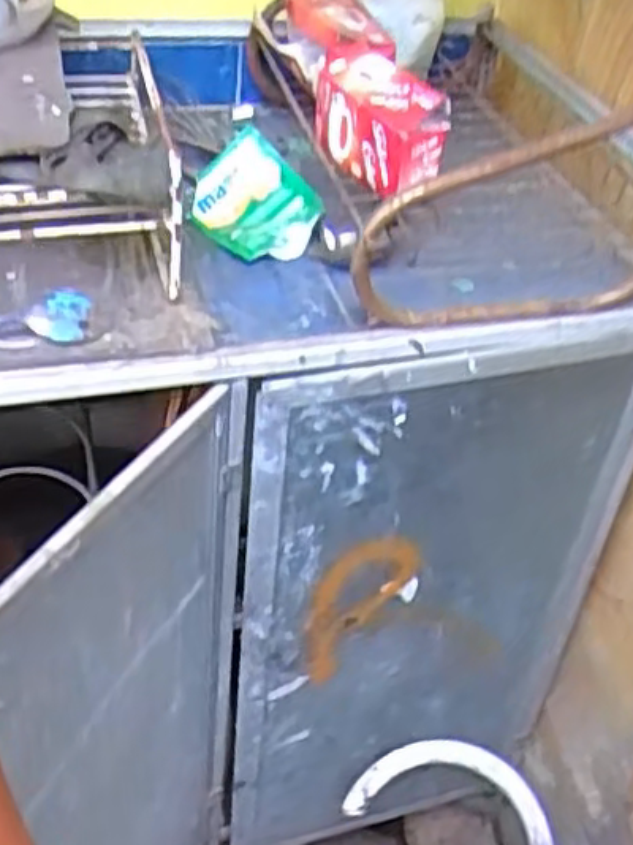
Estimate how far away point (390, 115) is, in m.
0.720
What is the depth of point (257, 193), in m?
0.792
